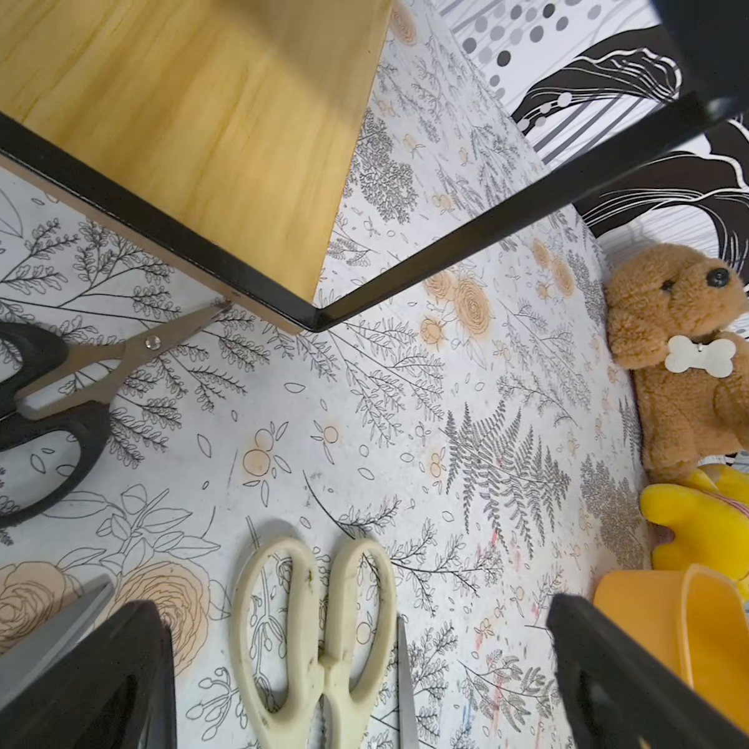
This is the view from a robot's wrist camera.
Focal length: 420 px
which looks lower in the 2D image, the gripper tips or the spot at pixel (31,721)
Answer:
The spot at pixel (31,721) is lower in the 2D image.
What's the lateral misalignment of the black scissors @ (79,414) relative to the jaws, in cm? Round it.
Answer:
Best guess: 9 cm to the left.
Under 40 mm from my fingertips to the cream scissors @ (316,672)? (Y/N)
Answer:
N
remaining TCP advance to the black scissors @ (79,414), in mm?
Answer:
It's 60 mm.
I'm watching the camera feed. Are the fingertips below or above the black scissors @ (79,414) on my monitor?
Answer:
In the picture, the fingertips are below the black scissors @ (79,414).
